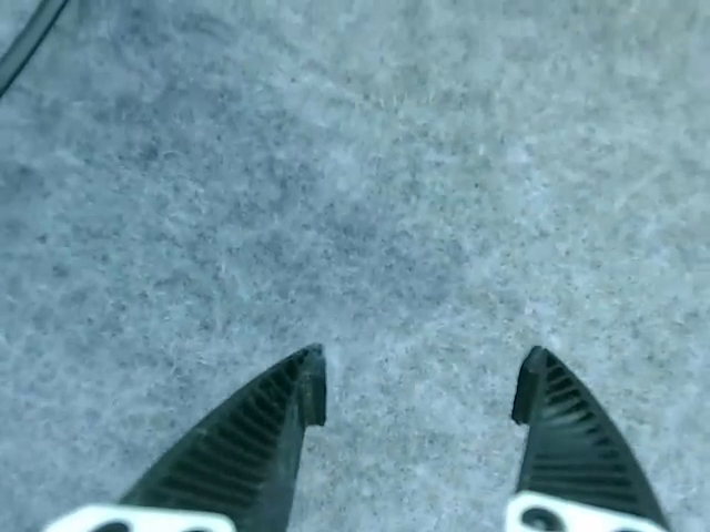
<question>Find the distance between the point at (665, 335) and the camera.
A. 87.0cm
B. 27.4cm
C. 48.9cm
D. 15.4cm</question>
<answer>D.</answer>
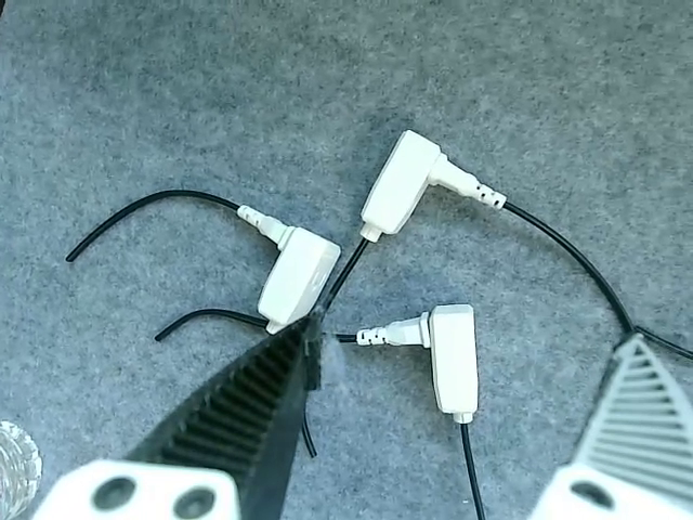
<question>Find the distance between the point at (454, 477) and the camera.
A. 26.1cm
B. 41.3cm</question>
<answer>A.</answer>
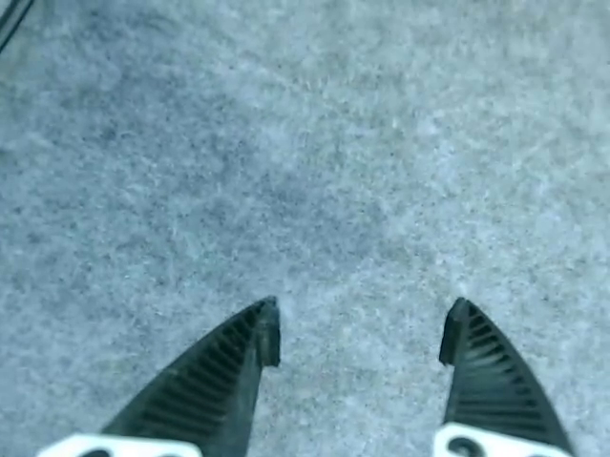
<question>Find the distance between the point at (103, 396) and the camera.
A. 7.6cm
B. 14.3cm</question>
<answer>B.</answer>
